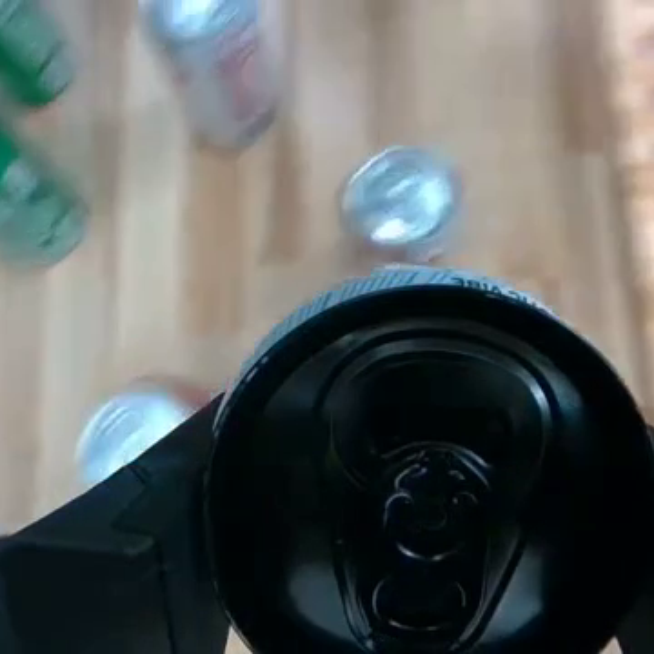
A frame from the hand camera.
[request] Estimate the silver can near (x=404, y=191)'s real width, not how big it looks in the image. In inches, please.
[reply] 2.2 inches.
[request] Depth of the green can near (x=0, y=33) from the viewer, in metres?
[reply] 0.355 metres.
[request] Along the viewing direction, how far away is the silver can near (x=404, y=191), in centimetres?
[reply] 29.9 centimetres.
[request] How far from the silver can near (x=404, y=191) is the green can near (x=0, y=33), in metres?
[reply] 0.270 metres.
